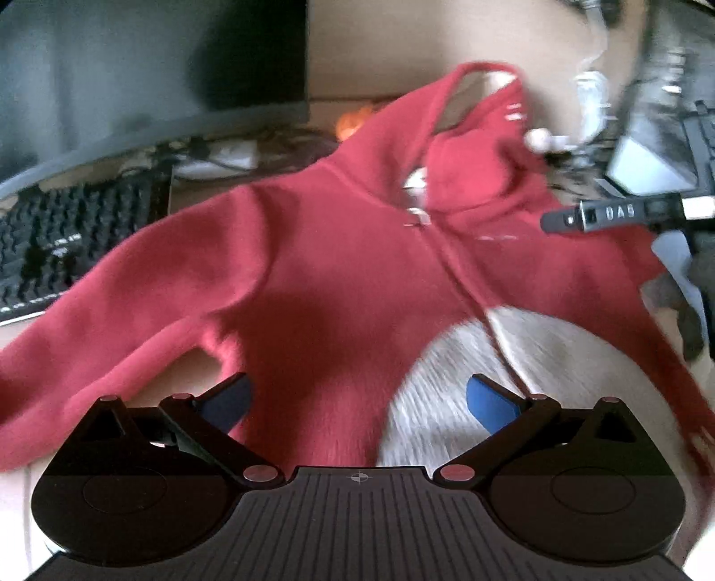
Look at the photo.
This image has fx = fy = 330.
Between pixel <460, 188> and pixel <342, 285>, which is at greater depth?
=> Pixel <460, 188>.
Between pixel <360, 197> and pixel <264, 355>, which is at greater depth?
=> Pixel <360, 197>.
Between pixel <455, 479> and pixel <335, 74>, which is at greater depth?
=> Pixel <335, 74>.
